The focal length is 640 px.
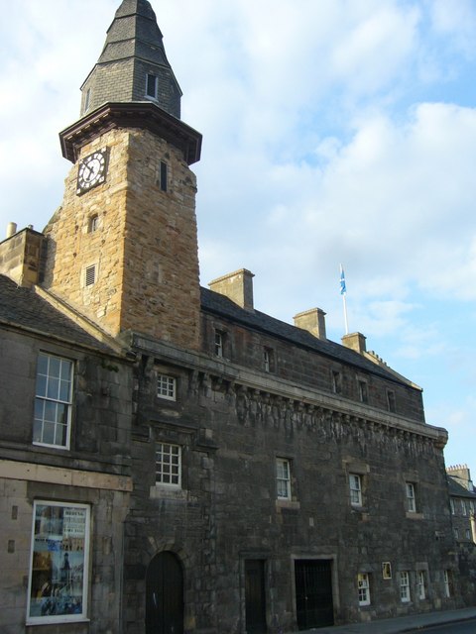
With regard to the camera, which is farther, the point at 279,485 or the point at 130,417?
the point at 279,485

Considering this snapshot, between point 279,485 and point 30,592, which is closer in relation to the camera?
point 30,592

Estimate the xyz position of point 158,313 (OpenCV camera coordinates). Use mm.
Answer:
(-2520, -110, 20266)

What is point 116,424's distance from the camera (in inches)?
668

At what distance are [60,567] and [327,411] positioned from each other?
533 inches

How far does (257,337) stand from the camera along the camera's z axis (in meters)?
24.5

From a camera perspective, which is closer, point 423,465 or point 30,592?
point 30,592

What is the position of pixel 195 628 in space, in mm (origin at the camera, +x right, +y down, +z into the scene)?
(-1173, 8677, 17859)

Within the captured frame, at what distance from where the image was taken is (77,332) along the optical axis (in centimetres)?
1803

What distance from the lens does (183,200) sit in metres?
23.1

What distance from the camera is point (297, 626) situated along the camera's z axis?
21.4m

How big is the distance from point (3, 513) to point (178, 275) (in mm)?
9975

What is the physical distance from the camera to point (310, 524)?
2333cm

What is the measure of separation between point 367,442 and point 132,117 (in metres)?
16.4

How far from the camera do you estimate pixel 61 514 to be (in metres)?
15.2

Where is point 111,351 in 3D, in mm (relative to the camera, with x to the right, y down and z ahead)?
(-3429, 928, 17406)

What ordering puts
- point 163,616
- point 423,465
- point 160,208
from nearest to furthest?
point 163,616 < point 160,208 < point 423,465

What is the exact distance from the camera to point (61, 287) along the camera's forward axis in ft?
71.2

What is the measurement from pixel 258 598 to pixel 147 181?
46.6ft

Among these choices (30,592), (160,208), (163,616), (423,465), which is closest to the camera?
(30,592)

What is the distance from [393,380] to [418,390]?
309 centimetres

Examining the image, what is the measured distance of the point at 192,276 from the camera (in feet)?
72.3

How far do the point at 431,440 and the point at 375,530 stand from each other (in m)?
7.61
